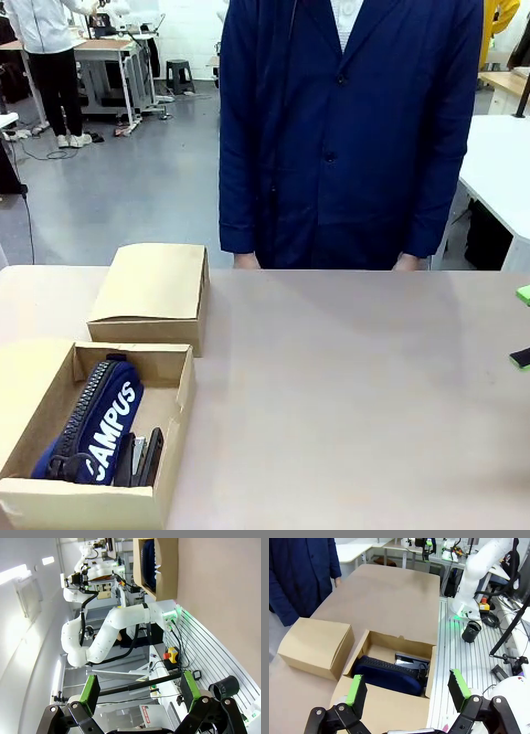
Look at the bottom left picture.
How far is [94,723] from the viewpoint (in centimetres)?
7.8

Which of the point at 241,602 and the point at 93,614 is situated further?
the point at 93,614

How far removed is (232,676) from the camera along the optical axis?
463 millimetres

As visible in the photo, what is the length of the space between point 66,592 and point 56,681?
9.362 ft

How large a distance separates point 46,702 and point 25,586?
2366mm

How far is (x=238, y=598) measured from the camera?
0.820 feet

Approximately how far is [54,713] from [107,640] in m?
0.746

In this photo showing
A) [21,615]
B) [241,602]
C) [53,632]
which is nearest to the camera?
[241,602]

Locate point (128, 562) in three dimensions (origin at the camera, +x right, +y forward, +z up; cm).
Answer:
(-3.1, 212.6, 119.2)

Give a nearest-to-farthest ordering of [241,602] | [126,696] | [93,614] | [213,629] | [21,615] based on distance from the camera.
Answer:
[241,602]
[213,629]
[21,615]
[126,696]
[93,614]

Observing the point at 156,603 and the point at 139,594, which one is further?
the point at 139,594

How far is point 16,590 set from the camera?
1.951 meters

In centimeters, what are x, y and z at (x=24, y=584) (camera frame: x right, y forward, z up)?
(-200.7, 216.8, 102.9)

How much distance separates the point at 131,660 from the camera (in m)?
4.044

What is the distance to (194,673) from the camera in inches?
27.84

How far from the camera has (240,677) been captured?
0.421 m

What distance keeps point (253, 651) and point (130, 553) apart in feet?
7.861

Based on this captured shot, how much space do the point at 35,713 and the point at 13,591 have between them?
7.216 ft

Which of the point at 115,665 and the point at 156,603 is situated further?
the point at 115,665

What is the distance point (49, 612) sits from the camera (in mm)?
3374

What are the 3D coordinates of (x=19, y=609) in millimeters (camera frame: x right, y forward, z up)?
(-1965, 2077, 515)

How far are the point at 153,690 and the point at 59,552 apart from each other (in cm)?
490.4

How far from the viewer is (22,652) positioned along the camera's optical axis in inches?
82.14
